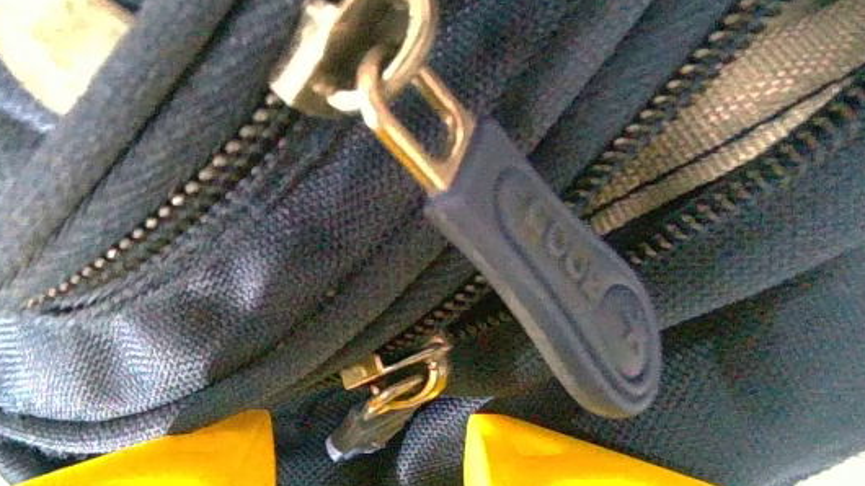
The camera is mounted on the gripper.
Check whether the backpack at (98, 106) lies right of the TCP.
No.
